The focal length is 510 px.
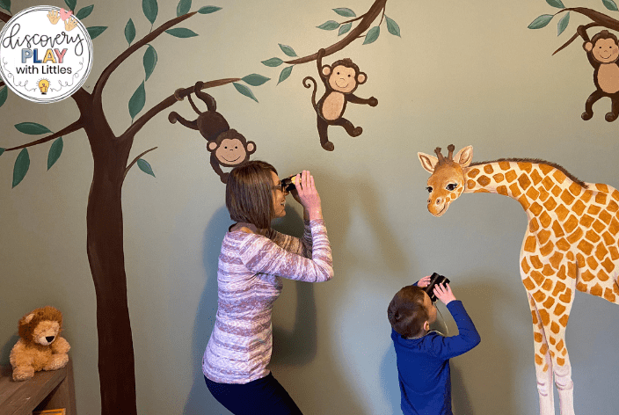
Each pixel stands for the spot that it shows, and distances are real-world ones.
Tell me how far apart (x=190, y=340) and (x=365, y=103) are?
4.46ft

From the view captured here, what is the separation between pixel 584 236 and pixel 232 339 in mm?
1624

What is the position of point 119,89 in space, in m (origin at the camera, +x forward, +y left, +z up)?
(2.33, 0.86, 0.53)

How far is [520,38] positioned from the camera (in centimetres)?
228

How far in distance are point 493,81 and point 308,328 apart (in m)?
1.41

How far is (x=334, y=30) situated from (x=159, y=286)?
4.63 ft

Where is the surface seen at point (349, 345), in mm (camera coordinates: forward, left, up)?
(2382, -187, -644)

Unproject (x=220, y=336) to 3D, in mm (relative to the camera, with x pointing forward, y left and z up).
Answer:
(2077, 359, -519)

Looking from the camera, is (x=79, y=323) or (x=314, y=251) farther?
(x=79, y=323)

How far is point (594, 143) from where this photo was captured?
2300 millimetres

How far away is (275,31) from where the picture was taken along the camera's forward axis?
2.30 m

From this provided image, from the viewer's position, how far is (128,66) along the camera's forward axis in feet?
7.63

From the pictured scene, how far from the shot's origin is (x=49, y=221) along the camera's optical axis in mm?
2374

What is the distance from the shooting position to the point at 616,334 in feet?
7.68

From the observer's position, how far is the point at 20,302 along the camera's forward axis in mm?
2379

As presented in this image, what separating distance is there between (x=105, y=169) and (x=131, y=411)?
44.5 inches

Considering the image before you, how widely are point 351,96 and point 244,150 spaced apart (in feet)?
1.76

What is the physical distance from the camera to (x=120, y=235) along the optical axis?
237cm

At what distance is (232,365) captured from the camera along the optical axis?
2033mm
